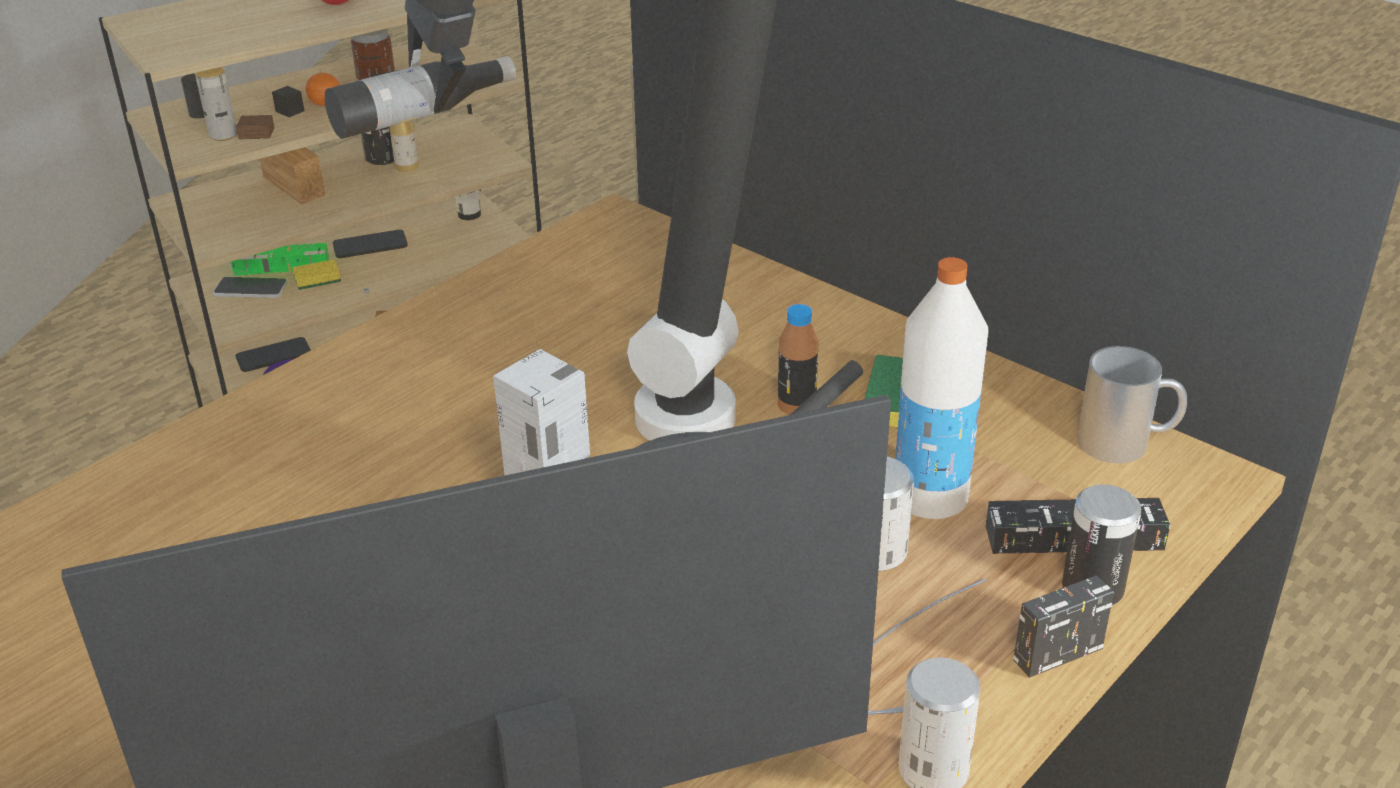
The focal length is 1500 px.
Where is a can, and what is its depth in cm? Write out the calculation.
Position in the image: (938, 724)
Edges: (903, 720), (974, 727)
Span in the image = √((974 − 903)² + (727 − 720)²) = 71 px
True span ≈ 6.3 cm
Depth = focal length × true span ÷ span in the image = 1500 × 6.3 ÷ 71 = 133.1 cm
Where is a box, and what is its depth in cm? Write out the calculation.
Position in the image: (1062, 626)
Edges: (1016, 644), (1110, 607)
Span in the image = √((1110 − 1016)² + (644 − 607)²) = 101 px
True span ≈ 10.2 cm
Depth = focal length × true span ÷ span in the image = 1500 × 10.2 ÷ 101 = 151.5 cm
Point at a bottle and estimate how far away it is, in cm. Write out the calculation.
Position in the image: (941, 393)
Edges: (901, 383), (980, 392)
Span in the image = √((980 − 901)² + (392 − 383)²) = 80 px
True span ≈ 8.6 cm
Depth = focal length × true span ÷ span in the image = 1500 × 8.6 ÷ 80 = 161.2 cm
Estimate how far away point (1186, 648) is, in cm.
208.9
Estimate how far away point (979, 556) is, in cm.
166.5
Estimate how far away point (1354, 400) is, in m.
3.43
